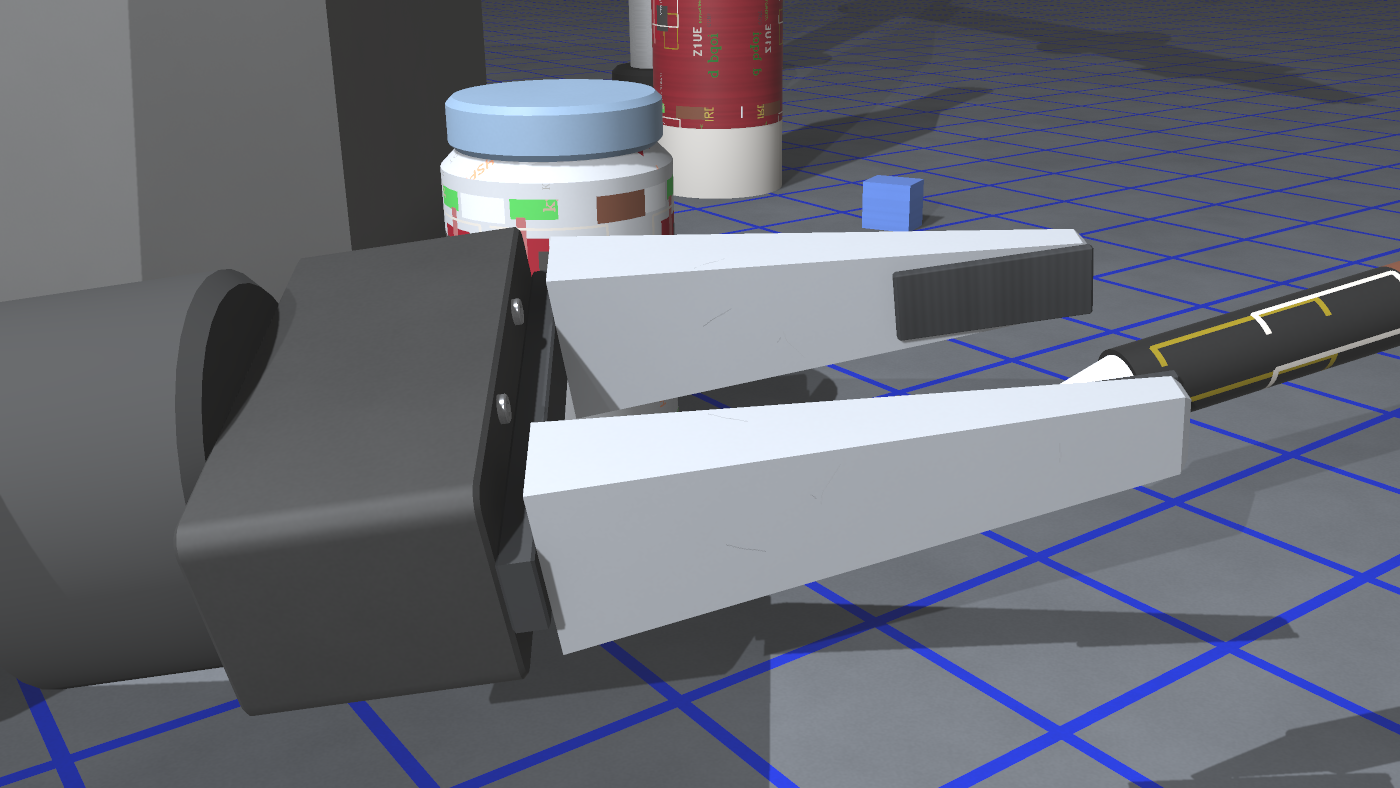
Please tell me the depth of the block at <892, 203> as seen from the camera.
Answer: around 70.1 cm
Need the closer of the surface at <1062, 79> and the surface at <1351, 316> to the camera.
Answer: the surface at <1351, 316>
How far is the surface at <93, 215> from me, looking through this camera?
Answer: around 53.7 cm
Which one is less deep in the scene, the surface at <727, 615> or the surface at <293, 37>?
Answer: the surface at <727, 615>
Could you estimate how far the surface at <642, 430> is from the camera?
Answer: around 21.5 cm
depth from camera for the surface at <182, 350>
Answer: around 22.0 cm
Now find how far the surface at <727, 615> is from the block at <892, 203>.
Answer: around 40.8 cm
